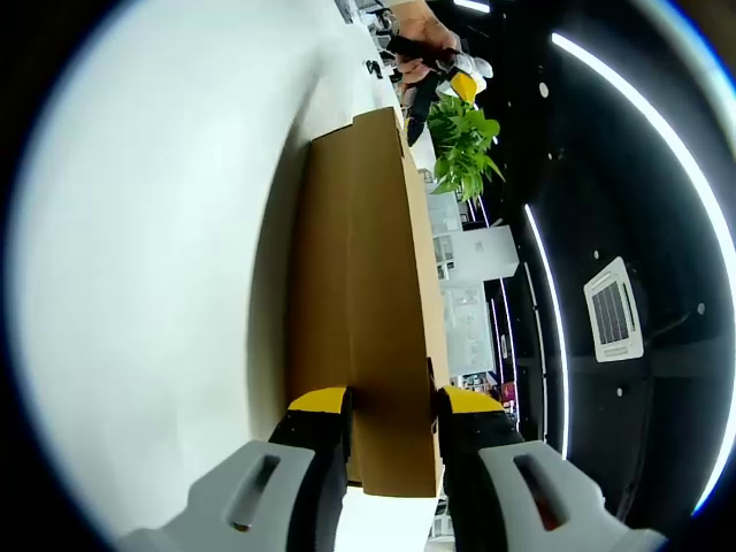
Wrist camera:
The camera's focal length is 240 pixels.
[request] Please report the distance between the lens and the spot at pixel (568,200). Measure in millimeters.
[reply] Looks like 2557mm.
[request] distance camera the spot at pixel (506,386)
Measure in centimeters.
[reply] 287.4cm.
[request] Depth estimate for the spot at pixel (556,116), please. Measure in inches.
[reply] It's roughly 83.2in from the lens.
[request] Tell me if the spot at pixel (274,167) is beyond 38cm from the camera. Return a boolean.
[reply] False
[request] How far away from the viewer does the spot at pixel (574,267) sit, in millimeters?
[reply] It's roughly 2759mm from the lens.
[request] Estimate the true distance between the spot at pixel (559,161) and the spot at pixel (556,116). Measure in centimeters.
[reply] Approximately 68.1cm.
